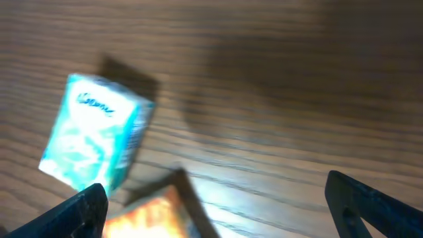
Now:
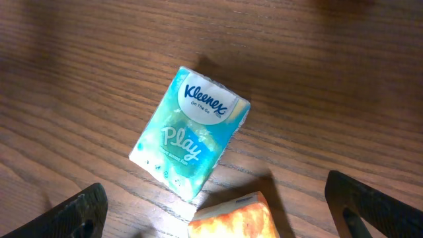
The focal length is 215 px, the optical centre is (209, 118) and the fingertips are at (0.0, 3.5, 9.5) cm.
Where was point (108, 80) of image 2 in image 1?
[26, 93]
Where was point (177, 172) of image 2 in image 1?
[82, 177]
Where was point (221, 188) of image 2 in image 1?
[141, 184]
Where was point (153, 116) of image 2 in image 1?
[53, 126]
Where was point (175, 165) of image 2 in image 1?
[79, 170]
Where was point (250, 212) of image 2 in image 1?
[150, 207]
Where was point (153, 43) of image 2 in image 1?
[61, 50]
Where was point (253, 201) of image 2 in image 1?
[156, 195]
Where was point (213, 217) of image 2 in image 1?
[120, 215]
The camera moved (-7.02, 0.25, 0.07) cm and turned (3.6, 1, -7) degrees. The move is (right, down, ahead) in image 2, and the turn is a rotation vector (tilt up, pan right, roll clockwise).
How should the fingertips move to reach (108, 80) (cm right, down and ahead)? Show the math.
In image 1: (26, 93)
Lens distortion: small
Corrected for the turn = (26, 93) rotated by (-3.6, -1, 7) degrees = (25, 84)
Parallax in x = 25 - 108 = -83 px
Pixels from centre = 25 - 209 = -184 px
Depth = (focal length * move right - pixels from centre * move ahead) / parallax = (215 * (-7.02) - (-184) * 0.07) / (-83) = (-1509.3 - (-12.88)) / (-83) = -1496.42 / (-83) = 18.0 cm
Right of the camera = (x - centre x) * depth / focal length = (108 - 209) * 18.0 / 215 = -8.5 cm
Down from the camera = (y - centre y) * depth / focal length = (80 - 118) * 18.0 / 215 = -3.2 cm
Offset = (right, down, depth) - fingertips = (-8.5, -3.2, 18.0) - (0.0, 3.5, 9.5) = (-8.5, -6.7, 8.5) cm
Between the fingers? no
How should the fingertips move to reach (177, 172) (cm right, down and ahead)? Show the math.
In image 1: (82, 177)
Lens distortion: small
Corrected for the turn = (82, 177) rotated by (-3.6, -1, 7) degrees = (67, 176)
Parallax in x = 67 - 177 = -110 px
Pixels from centre = 67 - 209 = -142 px
Depth = (focal length * move right - pixels from centre * move ahead) / parallax = (215 * (-7.02) - (-142) * 0.07) / (-110) = (-1509.3 - (-9.94)) / (-110) = -1499.36 / (-110) = 13.6 cm
Right of the camera = (x - centre x) * depth / focal length = (177 - 209) * 13.6 / 215 = -2.0 cm
Down from the camera = (y - centre y) * depth / focal length = (172 - 118) * 13.6 / 215 = 3.4 cm
Offset = (right, down, depth) - fingertips = (-2.0, 3.4, 13.6) - (0.0, 3.5, 9.5) = (-2.0, -0.1, 4.1) cm
Between the fingers? no
